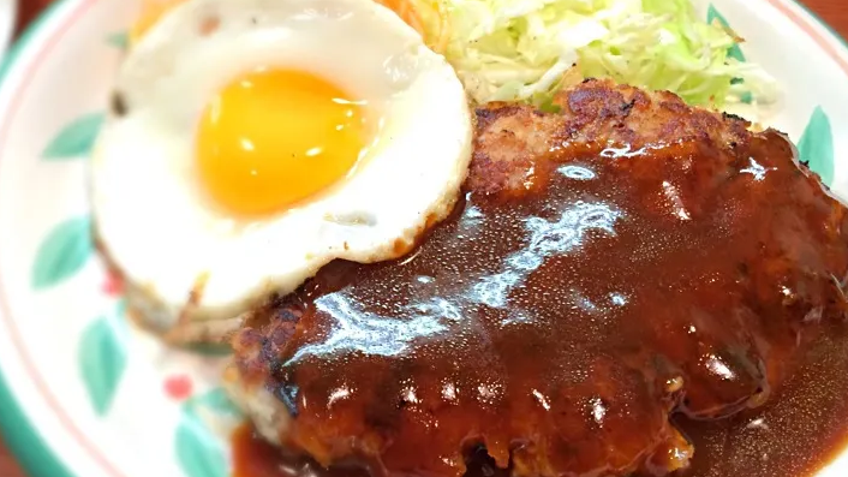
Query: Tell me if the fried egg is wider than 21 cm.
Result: no
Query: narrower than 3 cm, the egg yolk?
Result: no
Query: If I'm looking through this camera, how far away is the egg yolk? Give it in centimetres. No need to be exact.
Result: about 27 cm
